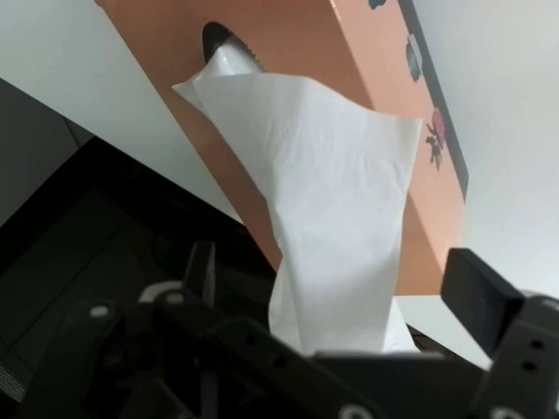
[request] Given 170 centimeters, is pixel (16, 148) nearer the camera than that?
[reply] yes
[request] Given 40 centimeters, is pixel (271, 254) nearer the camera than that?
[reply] yes
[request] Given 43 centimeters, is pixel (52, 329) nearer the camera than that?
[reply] no
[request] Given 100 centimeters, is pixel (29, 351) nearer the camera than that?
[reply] yes
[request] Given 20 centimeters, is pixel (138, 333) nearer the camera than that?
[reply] yes
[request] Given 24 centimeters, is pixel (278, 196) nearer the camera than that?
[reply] yes
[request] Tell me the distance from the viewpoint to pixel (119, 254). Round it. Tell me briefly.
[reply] Approximately 63 centimeters.
